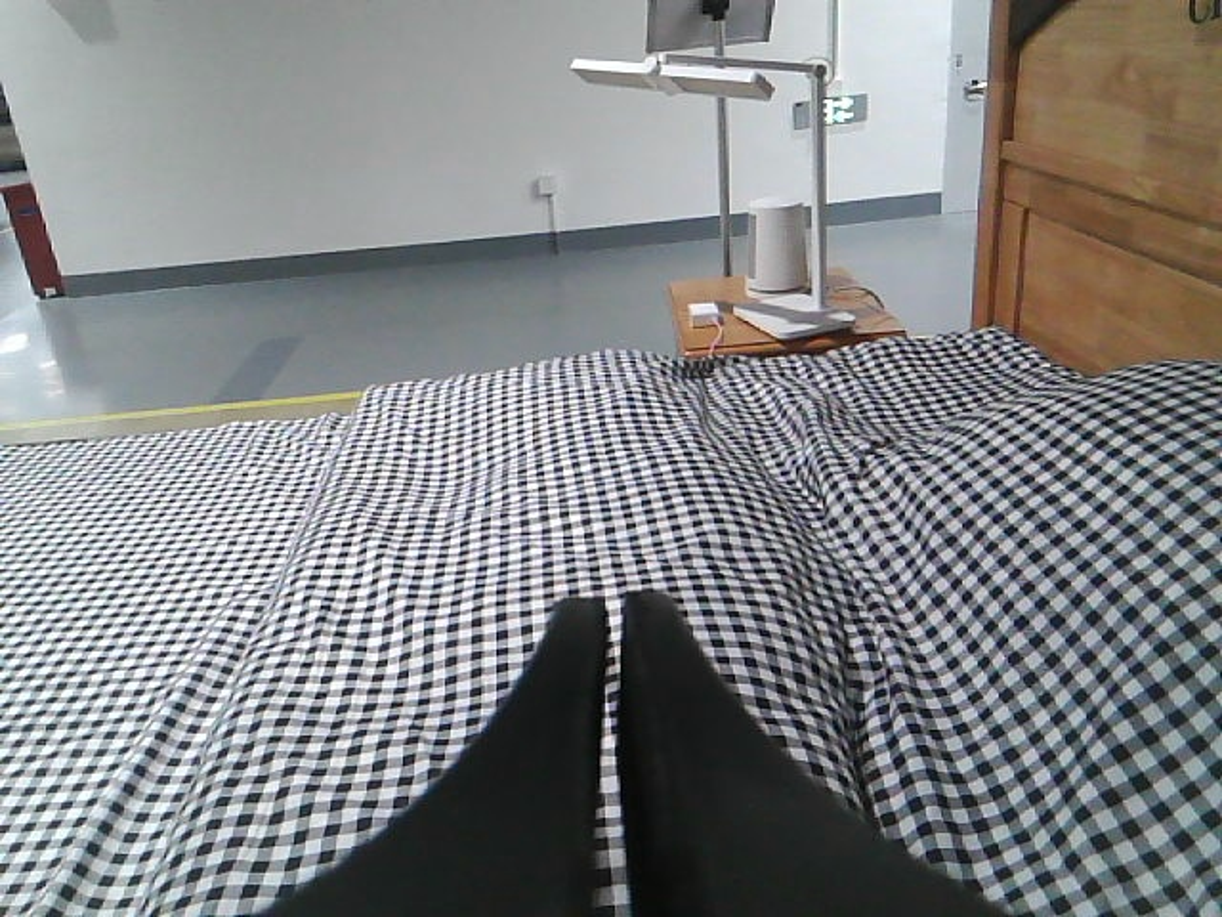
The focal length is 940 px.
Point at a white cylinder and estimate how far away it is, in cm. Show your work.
Location: (778, 268)
Endpoints: (778, 197), (778, 291)
Size in pixels = 291 − 197 = 94 px
Physical size ≈ 18.4 cm
Distance from the camera = focal length × physical size ÷ size in pixels = 940 × 18.4 ÷ 94 = 184.0 cm
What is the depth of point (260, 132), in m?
4.553
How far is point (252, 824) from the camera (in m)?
0.620
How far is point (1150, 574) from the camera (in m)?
0.686
